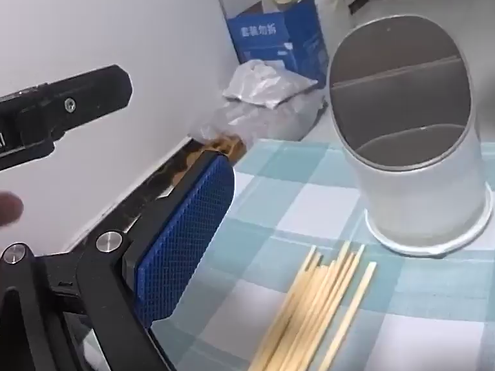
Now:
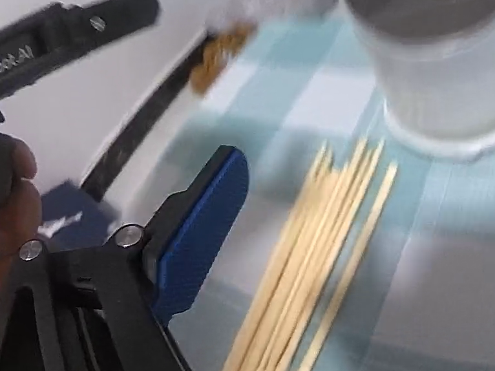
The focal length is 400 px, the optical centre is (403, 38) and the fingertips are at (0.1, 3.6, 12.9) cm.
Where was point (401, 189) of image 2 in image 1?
[379, 282]
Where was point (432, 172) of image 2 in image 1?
[405, 268]
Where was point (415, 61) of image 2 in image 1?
[392, 178]
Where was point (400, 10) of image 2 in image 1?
[381, 139]
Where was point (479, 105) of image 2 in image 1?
[445, 213]
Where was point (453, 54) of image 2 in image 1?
[422, 173]
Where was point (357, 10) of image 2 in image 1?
[348, 143]
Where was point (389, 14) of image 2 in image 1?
[373, 143]
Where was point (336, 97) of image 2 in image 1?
[323, 208]
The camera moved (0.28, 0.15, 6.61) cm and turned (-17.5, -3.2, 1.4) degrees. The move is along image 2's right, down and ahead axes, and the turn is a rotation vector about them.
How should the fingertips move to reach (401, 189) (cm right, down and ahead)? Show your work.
Same point in image 1: (379, 282)
Lens distortion: too large to triangulate
Depth by eye ≈ 25.0 cm
Right of the camera ≈ -0.1 cm
Down from the camera ≈ 9.9 cm
Offset = (right, down, depth) - fingertips = (-0.1, 9.9, 25.0) - (0.1, 3.6, 12.9) = (-0.2, 6.3, 12.1) cm
Would closing now pinch that exact spot? no
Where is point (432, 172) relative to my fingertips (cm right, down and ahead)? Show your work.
Same point in image 1: (405, 268)
Lens distortion: too large to triangulate
Depth by eye ≈ 25.5 cm
Right of the camera ≈ 1.9 cm
Down from the camera ≈ 8.9 cm
Offset = (right, down, depth) - fingertips = (1.9, 8.9, 25.5) - (0.1, 3.6, 12.9) = (1.8, 5.3, 12.6) cm
Would closing now pinch that exact spot? no
